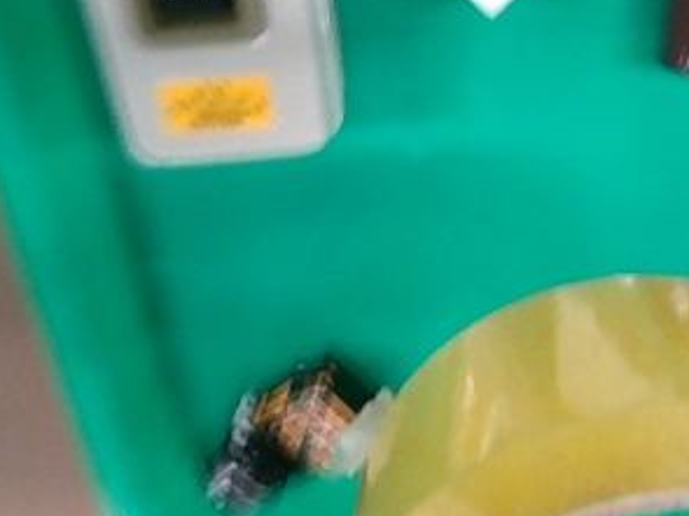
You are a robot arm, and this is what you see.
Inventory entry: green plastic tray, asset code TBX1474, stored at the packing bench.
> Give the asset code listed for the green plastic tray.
TBX1474
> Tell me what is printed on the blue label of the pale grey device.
The label is yellow-orange, not blue.
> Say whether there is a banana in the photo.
No, there is no banana in view.
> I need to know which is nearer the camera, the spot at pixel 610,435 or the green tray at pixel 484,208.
spot at pixel 610,435
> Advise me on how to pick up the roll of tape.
Grip it firmly by the rim.
